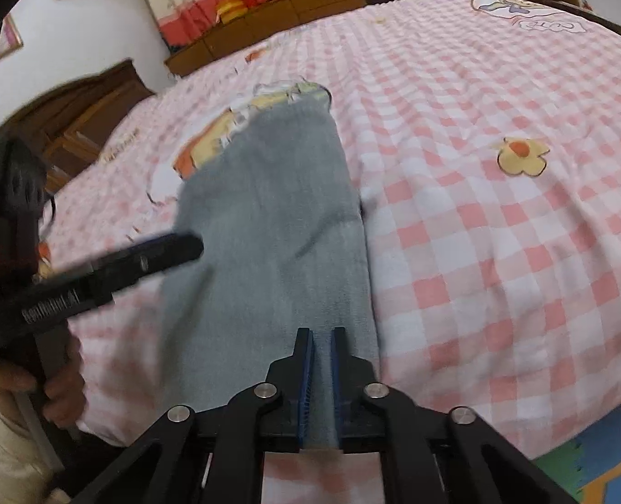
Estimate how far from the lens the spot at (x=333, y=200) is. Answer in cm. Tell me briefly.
15.1 cm from the camera.

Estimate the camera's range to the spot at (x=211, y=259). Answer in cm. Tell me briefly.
Looks like 17.2 cm.

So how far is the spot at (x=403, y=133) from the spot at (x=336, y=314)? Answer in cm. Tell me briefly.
Somewhere around 18.1 cm.

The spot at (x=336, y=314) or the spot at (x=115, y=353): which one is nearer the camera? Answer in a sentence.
It's the spot at (x=336, y=314).

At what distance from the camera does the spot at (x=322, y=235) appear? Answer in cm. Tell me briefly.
14.6 cm or so.

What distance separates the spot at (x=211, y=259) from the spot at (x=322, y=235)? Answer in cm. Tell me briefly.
7.6 cm

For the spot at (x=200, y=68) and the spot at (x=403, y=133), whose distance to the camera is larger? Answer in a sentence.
The spot at (x=200, y=68) is the farther one.

